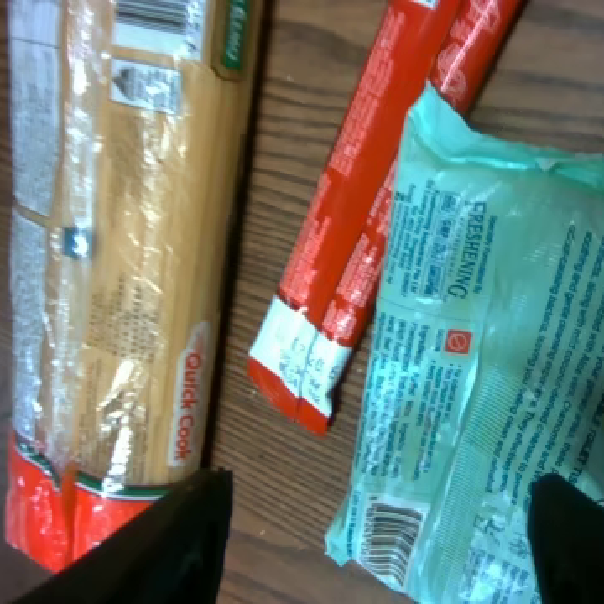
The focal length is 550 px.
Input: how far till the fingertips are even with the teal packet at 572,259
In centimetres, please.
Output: Approx. 2.1 cm.
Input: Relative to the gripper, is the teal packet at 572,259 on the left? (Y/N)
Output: N
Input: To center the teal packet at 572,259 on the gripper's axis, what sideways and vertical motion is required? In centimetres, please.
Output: Right: 3.4 cm / up: 3.7 cm.
